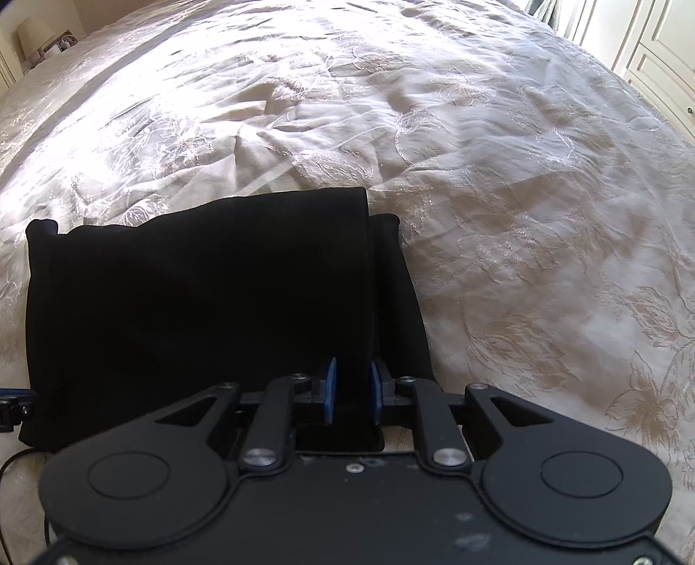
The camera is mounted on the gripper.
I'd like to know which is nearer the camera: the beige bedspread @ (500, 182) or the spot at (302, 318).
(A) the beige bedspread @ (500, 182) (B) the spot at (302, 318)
B
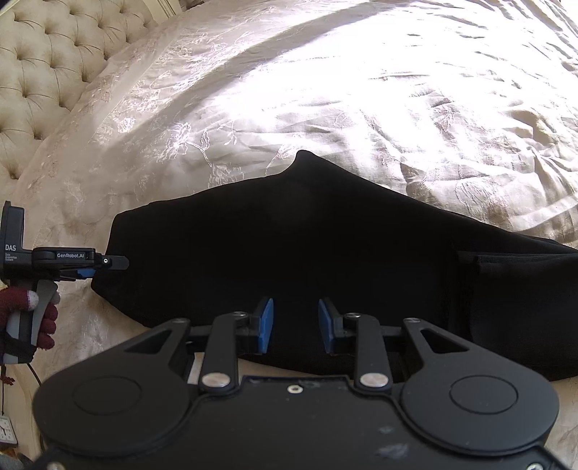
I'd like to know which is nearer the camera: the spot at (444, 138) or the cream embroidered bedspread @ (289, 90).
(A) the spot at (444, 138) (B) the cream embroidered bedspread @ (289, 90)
A
